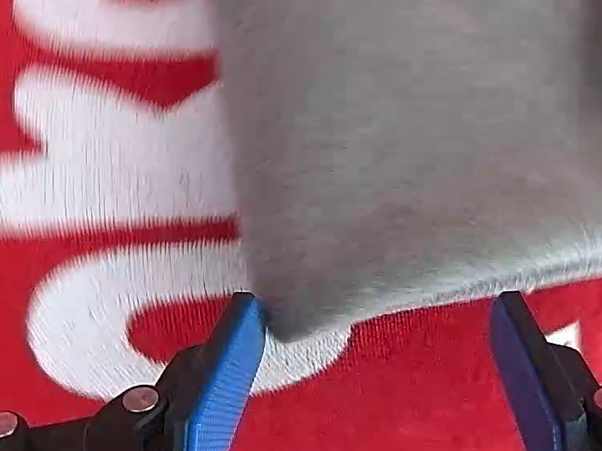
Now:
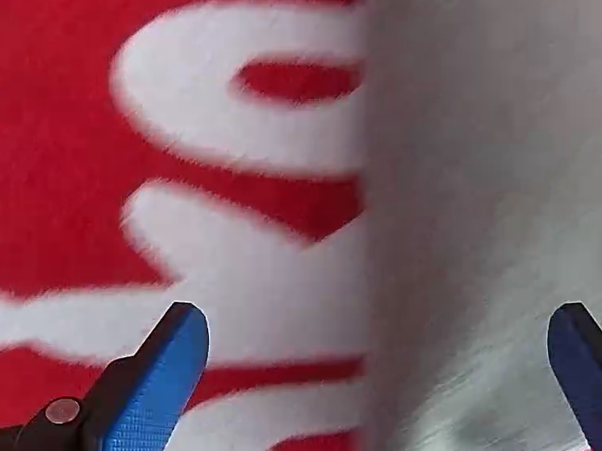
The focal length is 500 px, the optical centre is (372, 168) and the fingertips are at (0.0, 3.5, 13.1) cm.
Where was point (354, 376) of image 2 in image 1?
[213, 236]
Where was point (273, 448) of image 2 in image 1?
[138, 309]
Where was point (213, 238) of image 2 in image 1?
[84, 114]
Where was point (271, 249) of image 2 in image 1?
[132, 119]
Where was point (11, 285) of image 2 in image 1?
out of view
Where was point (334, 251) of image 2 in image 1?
[188, 117]
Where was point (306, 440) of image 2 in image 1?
[170, 302]
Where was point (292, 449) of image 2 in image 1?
[156, 311]
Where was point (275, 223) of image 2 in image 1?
[136, 97]
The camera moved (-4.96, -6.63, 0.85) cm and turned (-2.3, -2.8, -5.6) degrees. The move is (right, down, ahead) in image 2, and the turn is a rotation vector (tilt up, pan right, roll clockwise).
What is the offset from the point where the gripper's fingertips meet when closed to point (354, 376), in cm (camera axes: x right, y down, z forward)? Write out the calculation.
Same point in image 1: (213, 236)
Lens distortion: large, but it has little effect on this depth
Corrected for the turn = (213, 236) rotated by (2.3, 2.8, 5.6) degrees = (235, 201)
Shift in y = 201 - 376 = -175 px
Pixels from centre = 201 - 168 = 33 px
Depth = (focal length * move down - pixels from centre * move ahead) / shift = (500 * (-6.63) - 33 * 0.85) / (-175) = (-3315 - 28.05) / (-175) = -3343.05 / (-175) = 19.1 cm
Right of the camera ~ -0.7 cm
Down from the camera ~ 8.5 cm
Offset = (right, down, depth) - fingertips = (-0.7, 8.5, 19.1) - (0.0, 3.5, 13.1) = (-0.7, 5.0, 6.0) cm
Would closing now pinch that exact spot? no
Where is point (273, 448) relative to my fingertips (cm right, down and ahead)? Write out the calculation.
Same point in image 1: (138, 309)
Lens distortion: too large to triangulate
Estimated depth ~ 17.0 cm
Right of the camera ~ -3.8 cm
Down from the camera ~ 10.9 cm
Offset = (right, down, depth) - fingertips = (-3.8, 10.9, 17.0) - (0.0, 3.5, 13.1) = (-3.8, 7.4, 3.9) cm
Would closing now pinch that exact spot? no
